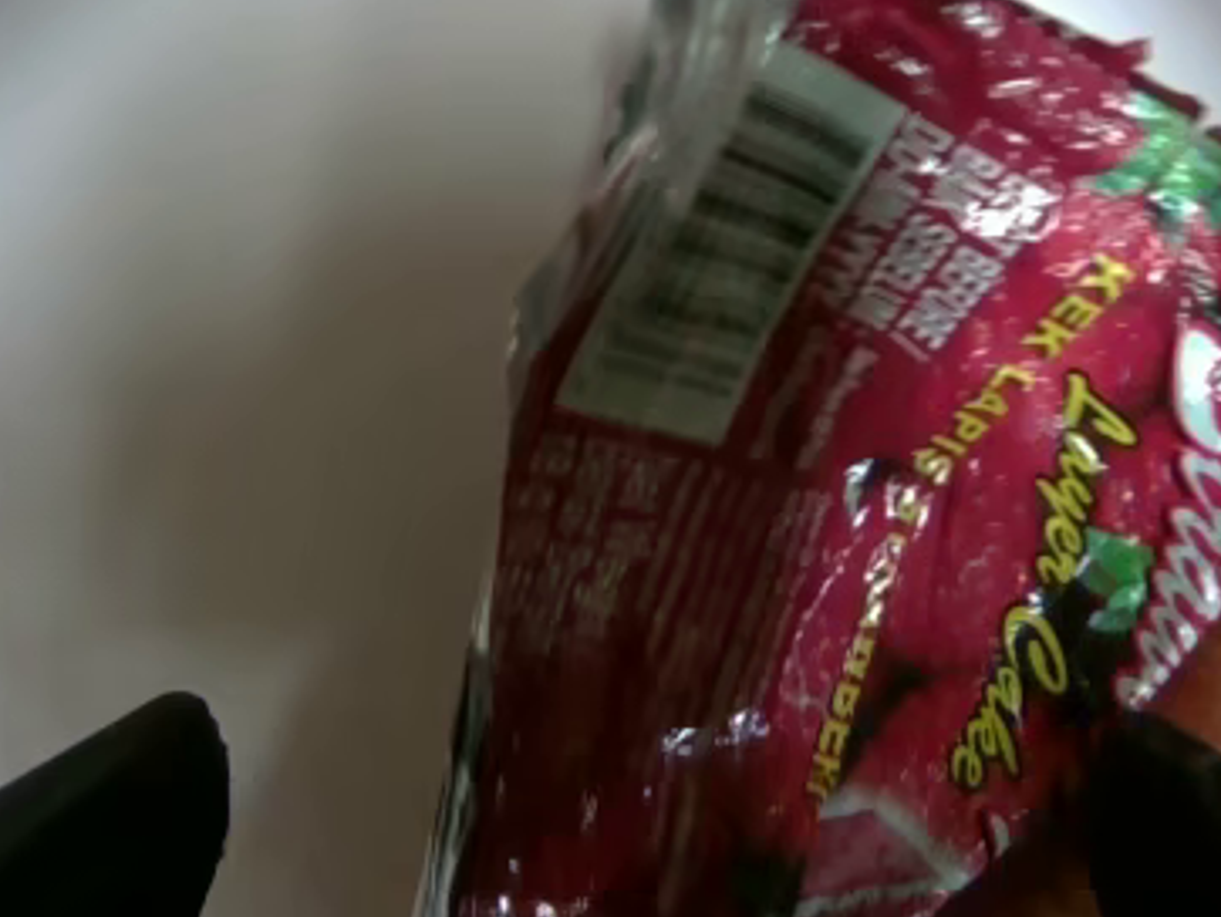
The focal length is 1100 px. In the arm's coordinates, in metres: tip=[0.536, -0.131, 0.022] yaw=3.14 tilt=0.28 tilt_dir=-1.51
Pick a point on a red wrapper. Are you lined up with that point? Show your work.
Red wrapper: pixel (929, 436)
Going straight down, the gripper lands at: (651, 754)
Gap right in the picture ≈ 0.020 m
Gap up in the picture ≈ 0.030 m
Picture right, in the arm's axes = (cos(yaw), sin(yaw)) = (cos(3.14), sin(3.14)) = (-1.000, 0.002)
Picture up, in the arm's axes = (-sin(yaw), cos(yaw)) = (-0.002, -1.000)
Move = gap right × picture right + gap up × picture up = 0.020 × (-1.000, 0.002) + 0.030 × (-0.002, -1.000) = (-0.020, -0.030) m
Goal = tip + move = (0.536, -0.131) + (-0.020, -0.030) = (0.516, -0.161) m
Distance to move = √((-0.020)² + (-0.030)²) = 0.036 m
Lined up (within 0.02 m)? 0.036 ≥ 0.02, so no
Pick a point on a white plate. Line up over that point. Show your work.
White plate: pixel (89, 264)
Going straight down, the gripper lands at: (651, 754)
Gap right in the picture ≈ -0.057 m
Gap up in the picture ≈ 0.040 m
Picture right, in the arm's axes = (cos(yaw), sin(yaw)) = (cos(3.14), sin(3.14)) = (-1.000, 0.002)
Picture up, in the arm's axes = (-sin(yaw), cos(yaw)) = (-0.002, -1.000)
Move = gap right × picture right + gap up × picture up = -0.057 × (-1.000, 0.002) + 0.040 × (-0.002, -1.000) = (0.057, -0.040) m
Goal = tip + move = (0.536, -0.131) + (0.057, -0.040) = (0.593, -0.171) m
Distance to move = √(0.057² + (-0.040)²) = 0.070 m
Lined up before moving (within 0.02 m)? 0.070 ≥ 0.02, so no
